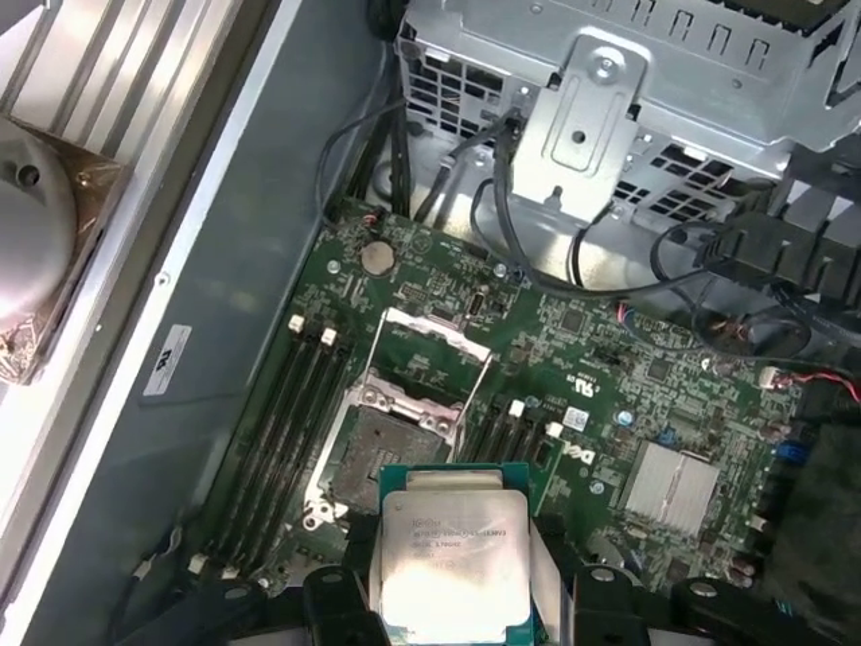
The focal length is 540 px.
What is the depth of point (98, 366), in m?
0.172
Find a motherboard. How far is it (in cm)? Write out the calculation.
Location: (417, 353)
Endpoints: (257, 378), (750, 548)
Apparent size = sqrt((750 - 257)**2 + (548 - 378)**2) = 521 px
Actual size ~ 30.7 cm
Distance = focal length * actual size / apparent size = 540 * 30.7 / 521 = 31.8 cm
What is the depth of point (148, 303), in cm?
17.4
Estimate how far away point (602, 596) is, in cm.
10.2
